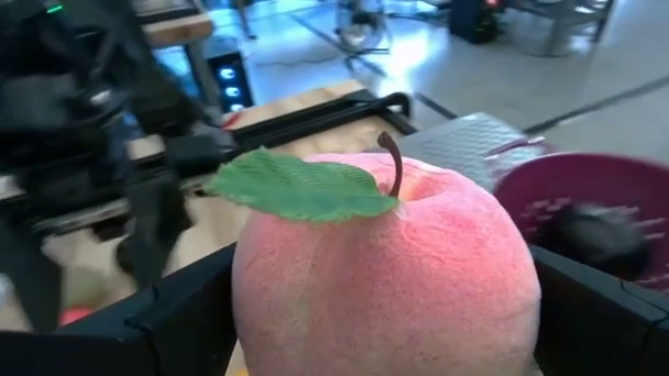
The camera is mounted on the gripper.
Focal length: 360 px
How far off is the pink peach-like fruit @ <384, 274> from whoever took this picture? Approx. 6.8cm.
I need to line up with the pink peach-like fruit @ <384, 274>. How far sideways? 0.4cm to the left.
